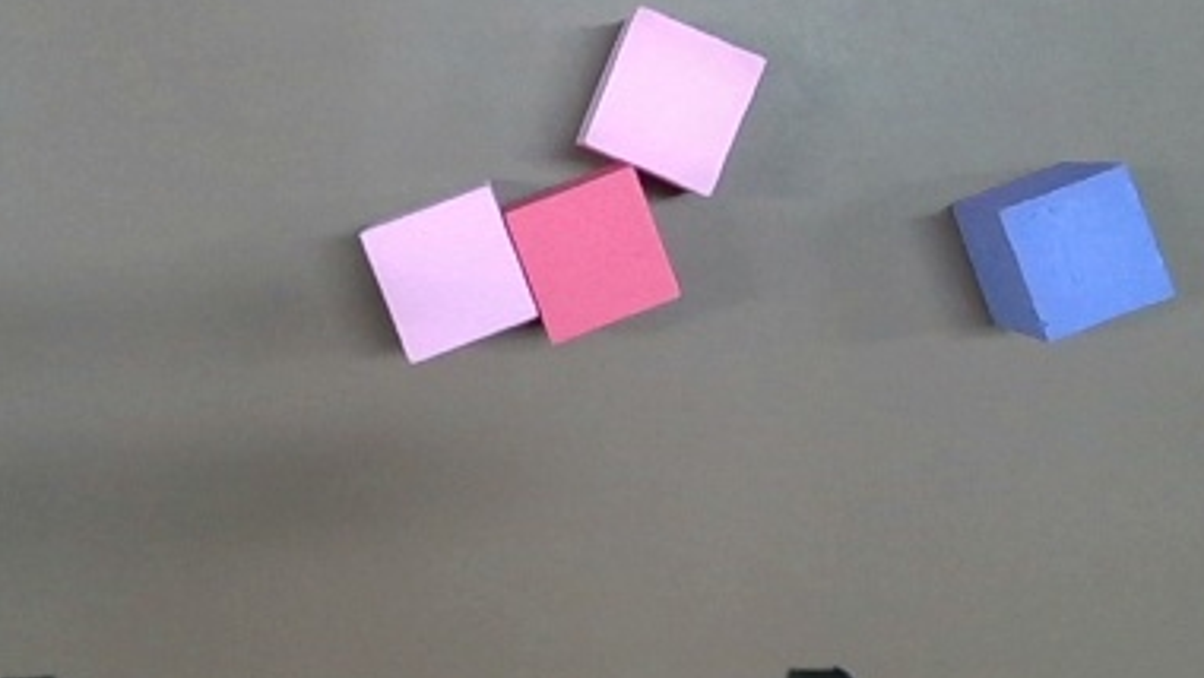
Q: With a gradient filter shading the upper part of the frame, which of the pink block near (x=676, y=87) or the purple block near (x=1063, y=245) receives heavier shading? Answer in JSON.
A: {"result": "the pink block"}
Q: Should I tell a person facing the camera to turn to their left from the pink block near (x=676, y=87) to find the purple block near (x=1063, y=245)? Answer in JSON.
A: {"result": "yes"}
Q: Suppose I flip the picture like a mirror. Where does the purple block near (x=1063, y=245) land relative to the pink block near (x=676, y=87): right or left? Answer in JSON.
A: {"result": "left"}
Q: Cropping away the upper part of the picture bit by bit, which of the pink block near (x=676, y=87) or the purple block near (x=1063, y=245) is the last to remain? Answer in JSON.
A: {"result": "the purple block"}
